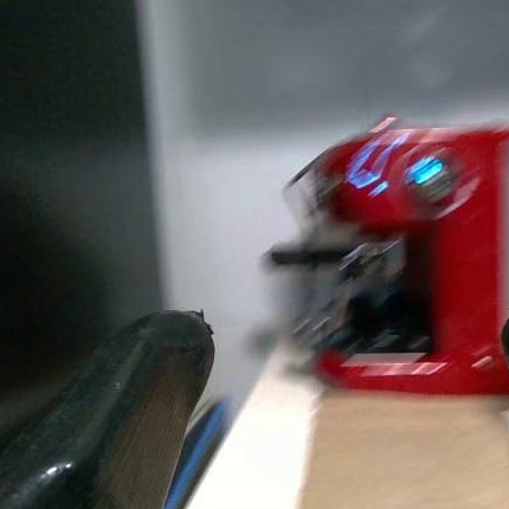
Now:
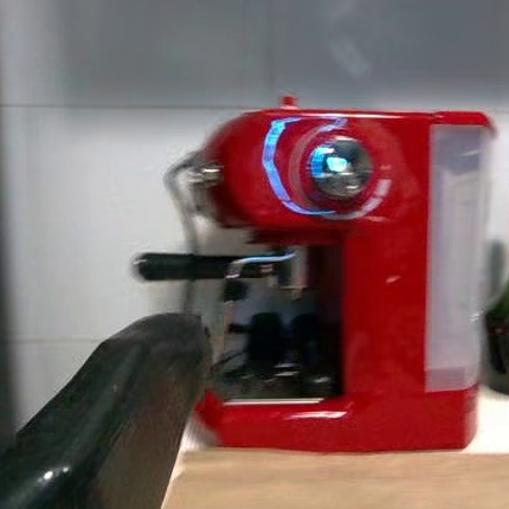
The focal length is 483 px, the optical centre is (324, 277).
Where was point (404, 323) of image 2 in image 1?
[483, 297]
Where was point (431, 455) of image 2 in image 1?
[508, 401]
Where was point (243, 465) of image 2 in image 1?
[360, 406]
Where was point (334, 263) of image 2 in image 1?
[424, 251]
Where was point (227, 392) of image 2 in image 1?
[342, 354]
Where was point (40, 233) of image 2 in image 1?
[184, 235]
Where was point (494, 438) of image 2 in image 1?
out of view
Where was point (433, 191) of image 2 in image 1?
[505, 190]
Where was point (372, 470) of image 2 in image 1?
[460, 410]
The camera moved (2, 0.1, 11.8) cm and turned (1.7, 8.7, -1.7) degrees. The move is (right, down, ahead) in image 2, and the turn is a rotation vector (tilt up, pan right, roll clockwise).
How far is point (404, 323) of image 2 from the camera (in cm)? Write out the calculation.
Same point in image 1: (483, 297)
Lens distortion: small
With the camera's turn undone = (483, 297) rotated by (-1.7, -8.7, 1.7) degrees = (404, 314)
Shift in y = 314 - 323 = -9 px, too small to triangulate
Estimated depth: about 39.1 cm
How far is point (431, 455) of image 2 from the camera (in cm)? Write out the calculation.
Same point in image 1: (508, 401)
Lens distortion: small
With the camera's turn undone = (508, 401) rotated by (-1.7, -8.7, 1.7) degrees = (425, 415)
Shift in y = 415 - 455 = -40 px
Pixels from centre = 415 - 277 = 138 px
Depth = (focal length * move down - pixels from centre * move ahead) / shift = (483 * 0.1 - 138 * 11.8) / (-40) = (48.3 - 1628.4) / (-40) = -1580.1 / (-40) = 39.5 cm
